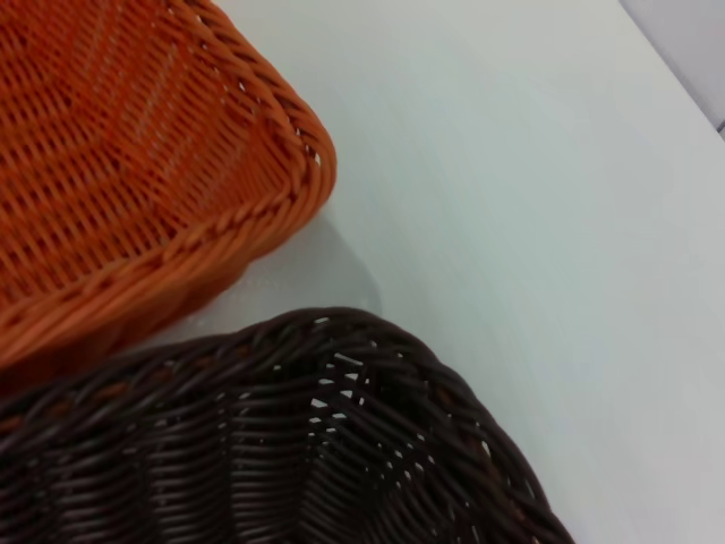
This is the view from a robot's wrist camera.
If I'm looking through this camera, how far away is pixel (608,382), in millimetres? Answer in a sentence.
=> From the viewpoint of this photo, pixel (608,382) is 310 mm away.
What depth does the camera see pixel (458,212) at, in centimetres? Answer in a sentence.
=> From the viewpoint of this photo, pixel (458,212) is 34.7 cm away.
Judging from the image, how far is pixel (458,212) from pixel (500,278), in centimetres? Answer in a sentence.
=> The distance separating pixel (458,212) and pixel (500,278) is roughly 4.1 cm.
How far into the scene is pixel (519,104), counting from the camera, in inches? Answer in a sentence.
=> The distance between the lens and pixel (519,104) is 15.8 in.
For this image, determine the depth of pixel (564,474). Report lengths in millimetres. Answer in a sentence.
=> In camera coordinates, pixel (564,474) has a depth of 281 mm.
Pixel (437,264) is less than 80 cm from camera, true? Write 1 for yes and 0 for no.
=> 1
